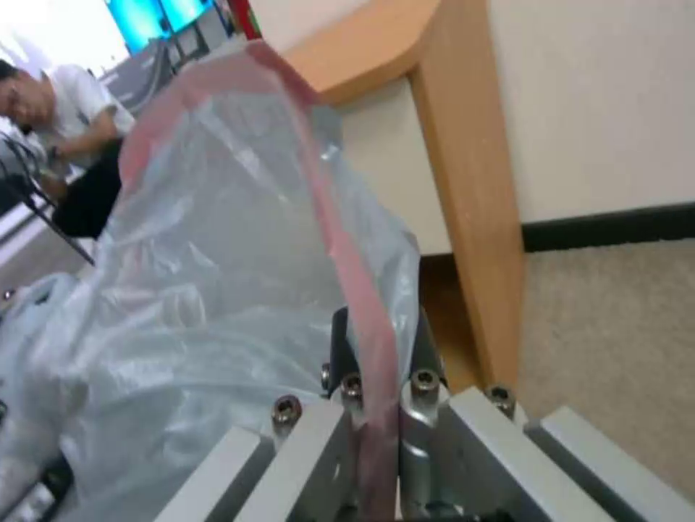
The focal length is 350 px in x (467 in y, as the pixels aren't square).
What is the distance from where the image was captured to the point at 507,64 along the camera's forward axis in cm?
57.5

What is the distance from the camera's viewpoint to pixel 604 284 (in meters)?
0.624

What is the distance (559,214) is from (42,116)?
1.962 m

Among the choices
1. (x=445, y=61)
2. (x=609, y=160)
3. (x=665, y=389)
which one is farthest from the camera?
(x=609, y=160)

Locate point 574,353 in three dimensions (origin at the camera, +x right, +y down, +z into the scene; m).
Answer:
(0.372, 0.111, 0.576)

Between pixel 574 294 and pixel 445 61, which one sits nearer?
pixel 445 61

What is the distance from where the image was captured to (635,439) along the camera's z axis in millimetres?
470

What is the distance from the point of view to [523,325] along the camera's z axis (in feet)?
2.130

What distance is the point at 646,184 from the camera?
0.595m

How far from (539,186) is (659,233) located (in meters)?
0.213

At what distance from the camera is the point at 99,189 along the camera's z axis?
5.505 feet

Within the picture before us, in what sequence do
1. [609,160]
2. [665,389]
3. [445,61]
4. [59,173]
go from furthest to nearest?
[59,173] > [609,160] > [665,389] > [445,61]

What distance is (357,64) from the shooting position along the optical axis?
1.075 feet

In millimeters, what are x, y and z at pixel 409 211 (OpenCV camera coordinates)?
(66, -43, 383)

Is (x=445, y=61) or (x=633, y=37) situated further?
(x=633, y=37)

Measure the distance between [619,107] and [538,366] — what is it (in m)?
0.335

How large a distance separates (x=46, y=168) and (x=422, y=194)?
5.916ft

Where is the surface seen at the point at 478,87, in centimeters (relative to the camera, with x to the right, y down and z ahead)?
(17.2, -17.5, 46.6)

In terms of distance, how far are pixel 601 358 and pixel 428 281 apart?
29.8cm

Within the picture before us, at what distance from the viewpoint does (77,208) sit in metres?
1.643

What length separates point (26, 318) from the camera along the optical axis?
1.158 meters

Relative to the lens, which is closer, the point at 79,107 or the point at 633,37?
the point at 633,37

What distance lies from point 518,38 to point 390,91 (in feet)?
1.197
